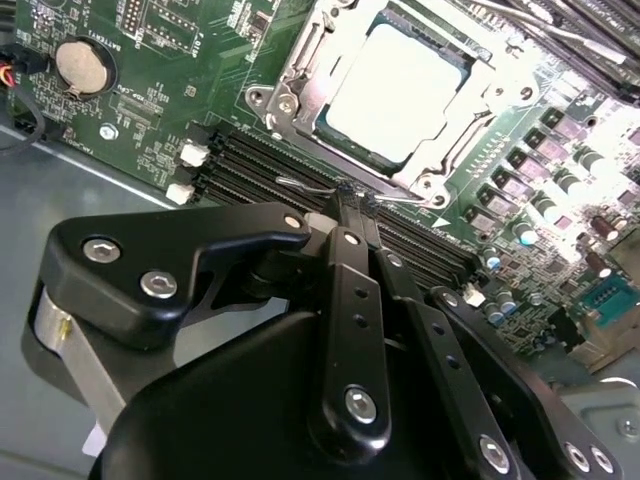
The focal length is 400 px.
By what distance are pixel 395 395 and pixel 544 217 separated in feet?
0.457

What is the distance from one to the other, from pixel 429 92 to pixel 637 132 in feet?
0.298

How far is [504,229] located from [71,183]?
19.9 cm

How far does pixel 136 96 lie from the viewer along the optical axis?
0.549 ft

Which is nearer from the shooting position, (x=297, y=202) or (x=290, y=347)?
(x=290, y=347)

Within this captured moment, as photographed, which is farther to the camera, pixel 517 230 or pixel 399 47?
pixel 517 230

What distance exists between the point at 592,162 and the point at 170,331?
176mm

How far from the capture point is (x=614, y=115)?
16.1 cm

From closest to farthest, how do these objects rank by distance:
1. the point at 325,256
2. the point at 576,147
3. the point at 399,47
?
the point at 325,256 < the point at 399,47 < the point at 576,147

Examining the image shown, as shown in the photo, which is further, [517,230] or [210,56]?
[517,230]

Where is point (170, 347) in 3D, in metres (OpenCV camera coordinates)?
(-0.028, 0.021, 0.074)

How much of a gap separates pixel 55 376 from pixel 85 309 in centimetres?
2.2

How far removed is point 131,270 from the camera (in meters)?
0.071

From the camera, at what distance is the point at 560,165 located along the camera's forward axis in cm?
17.3

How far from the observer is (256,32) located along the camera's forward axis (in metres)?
0.152

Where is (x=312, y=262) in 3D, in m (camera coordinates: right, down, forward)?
(-0.002, 0.007, 0.111)

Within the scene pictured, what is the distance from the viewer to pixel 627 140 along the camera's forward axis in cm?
16.6

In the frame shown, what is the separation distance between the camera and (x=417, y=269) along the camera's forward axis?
0.205 meters

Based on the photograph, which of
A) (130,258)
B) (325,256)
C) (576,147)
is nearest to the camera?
(130,258)

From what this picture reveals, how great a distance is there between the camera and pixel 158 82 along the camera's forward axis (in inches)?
6.45

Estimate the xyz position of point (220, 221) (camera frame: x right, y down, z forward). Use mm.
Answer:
(-24, -4, 97)

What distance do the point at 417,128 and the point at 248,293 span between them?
9.9 cm

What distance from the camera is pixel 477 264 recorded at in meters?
0.195
